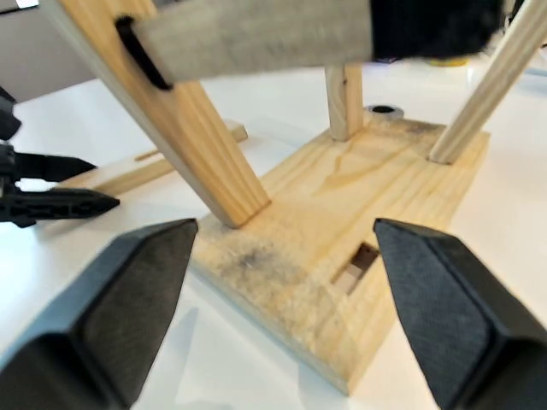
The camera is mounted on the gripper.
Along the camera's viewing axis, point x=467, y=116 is 0.18 metres out.
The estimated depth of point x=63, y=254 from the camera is 0.20 metres.
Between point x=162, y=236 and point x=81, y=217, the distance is 0.21 metres.
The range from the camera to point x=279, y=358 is 0.13 metres.
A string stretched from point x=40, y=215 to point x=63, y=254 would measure 0.05 metres.
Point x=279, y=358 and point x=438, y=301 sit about 0.09 metres from each other.
